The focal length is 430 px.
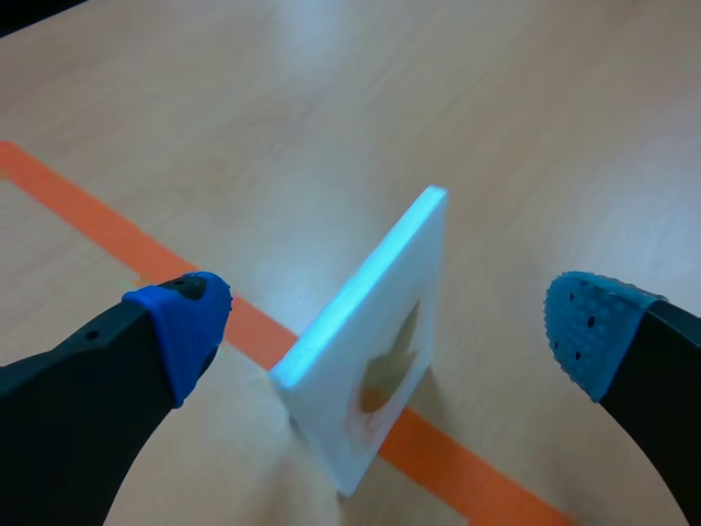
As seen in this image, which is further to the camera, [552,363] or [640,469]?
[552,363]

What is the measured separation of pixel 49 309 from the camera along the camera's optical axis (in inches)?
7.95

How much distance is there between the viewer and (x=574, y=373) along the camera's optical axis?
100 millimetres

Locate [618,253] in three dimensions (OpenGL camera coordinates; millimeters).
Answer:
(127, 8, -205)

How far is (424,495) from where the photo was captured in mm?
148

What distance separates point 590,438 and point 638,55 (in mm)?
292

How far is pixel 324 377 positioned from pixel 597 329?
0.058 metres

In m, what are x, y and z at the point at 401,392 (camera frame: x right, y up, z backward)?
(0.017, -0.043, -0.151)

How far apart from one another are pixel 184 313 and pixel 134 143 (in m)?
0.228

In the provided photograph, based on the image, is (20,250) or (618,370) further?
(20,250)

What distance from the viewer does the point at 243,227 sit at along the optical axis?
0.226m

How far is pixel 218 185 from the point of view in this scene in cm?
24.6

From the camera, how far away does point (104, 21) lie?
0.381 m

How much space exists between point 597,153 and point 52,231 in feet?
1.014

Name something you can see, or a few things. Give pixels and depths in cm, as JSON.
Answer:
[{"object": "upright white leaf card", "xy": [385, 330], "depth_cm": 10.5}]

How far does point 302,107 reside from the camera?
287 millimetres

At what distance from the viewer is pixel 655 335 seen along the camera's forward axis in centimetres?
7.7

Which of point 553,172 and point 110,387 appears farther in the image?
point 553,172
